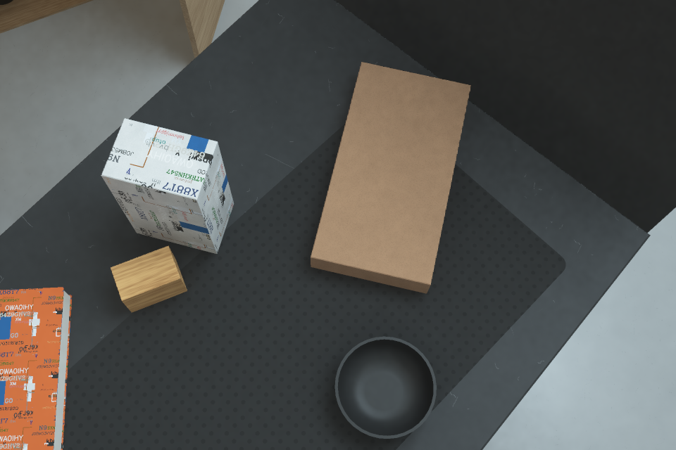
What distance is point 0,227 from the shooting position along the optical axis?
1896 millimetres

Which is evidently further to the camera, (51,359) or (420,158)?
(420,158)

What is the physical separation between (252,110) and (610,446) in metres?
1.21

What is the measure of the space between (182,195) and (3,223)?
130.8 cm

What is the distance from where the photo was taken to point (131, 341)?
86.9cm

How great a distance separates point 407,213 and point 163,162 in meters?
0.27

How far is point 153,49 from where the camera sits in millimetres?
2074

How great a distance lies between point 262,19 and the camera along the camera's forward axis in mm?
1015

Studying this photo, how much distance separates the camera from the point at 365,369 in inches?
33.79

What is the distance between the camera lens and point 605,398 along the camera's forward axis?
1786 millimetres

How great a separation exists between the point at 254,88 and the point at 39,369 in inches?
15.88

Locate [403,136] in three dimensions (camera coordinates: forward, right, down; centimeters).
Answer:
(92.2, 7.4, -10.1)

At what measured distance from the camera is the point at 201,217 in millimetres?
800

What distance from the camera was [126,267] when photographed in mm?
847

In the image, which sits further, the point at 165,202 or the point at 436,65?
the point at 436,65

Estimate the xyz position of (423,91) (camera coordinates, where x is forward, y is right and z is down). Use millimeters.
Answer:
(943, 99, -156)

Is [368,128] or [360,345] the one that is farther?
[368,128]
